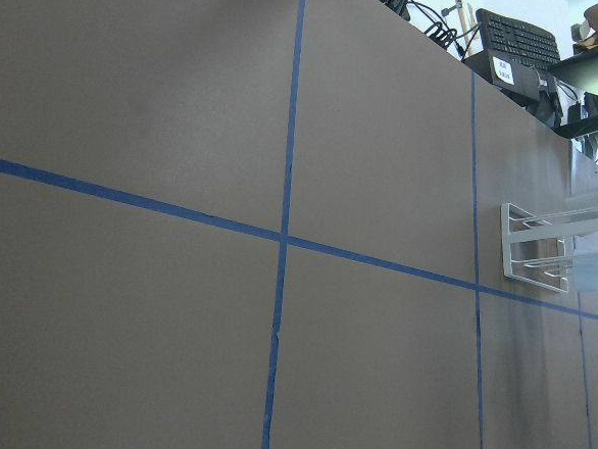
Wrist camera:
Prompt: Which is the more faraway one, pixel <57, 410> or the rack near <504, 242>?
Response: The rack near <504, 242>.

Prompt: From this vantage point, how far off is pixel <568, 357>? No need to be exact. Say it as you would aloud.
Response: Ninety-three centimetres.

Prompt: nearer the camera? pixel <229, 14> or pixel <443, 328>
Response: Pixel <229, 14>.

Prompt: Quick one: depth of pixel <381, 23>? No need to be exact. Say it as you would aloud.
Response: Seventy centimetres.

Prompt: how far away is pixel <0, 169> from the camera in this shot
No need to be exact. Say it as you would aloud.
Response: Thirty-six centimetres.

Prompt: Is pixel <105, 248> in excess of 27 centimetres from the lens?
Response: Yes.

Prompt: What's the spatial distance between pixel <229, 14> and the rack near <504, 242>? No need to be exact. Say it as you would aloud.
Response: Sixty centimetres.

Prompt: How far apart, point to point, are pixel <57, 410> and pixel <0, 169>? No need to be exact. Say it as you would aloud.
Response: Nineteen centimetres.

